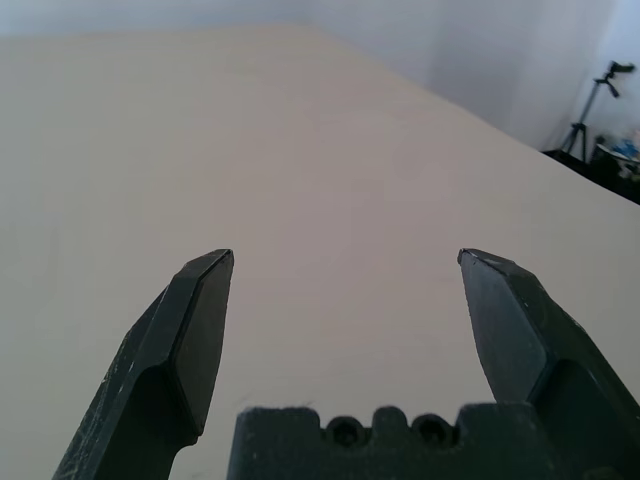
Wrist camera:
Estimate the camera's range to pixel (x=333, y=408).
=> Around 16.4 cm.
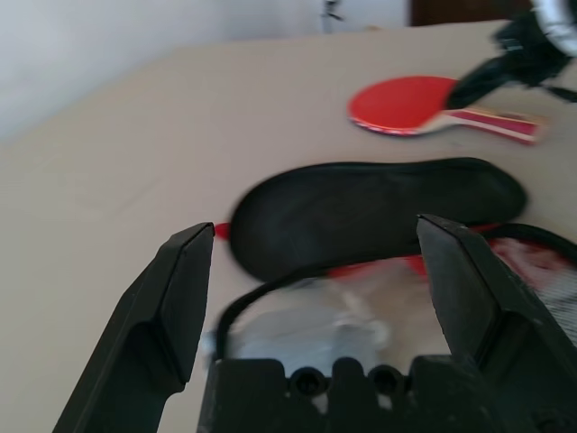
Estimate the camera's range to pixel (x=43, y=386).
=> Around 26.0 cm.
